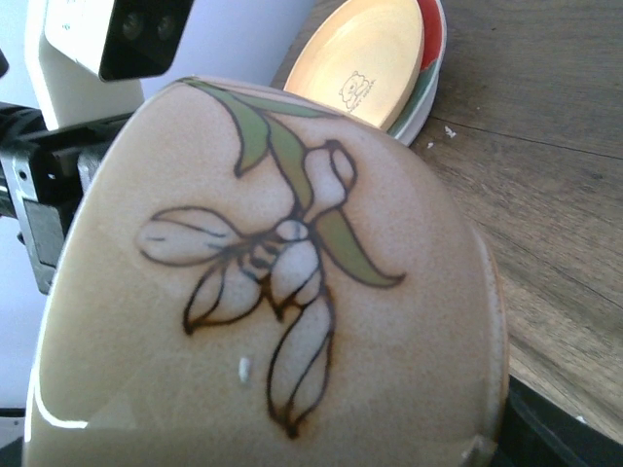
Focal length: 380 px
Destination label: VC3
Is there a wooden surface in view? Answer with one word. Yes
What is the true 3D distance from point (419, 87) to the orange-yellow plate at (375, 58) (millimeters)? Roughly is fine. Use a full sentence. A straight line from point (419, 87) to the orange-yellow plate at (375, 58) would be 93 millimetres long.
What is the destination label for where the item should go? The destination label is VC3.
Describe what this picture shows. A beige ceramic piece with a painted flower and green leaves fills the foreground, with stacked dishes on a wooden surface and some black and white equipment behind it.
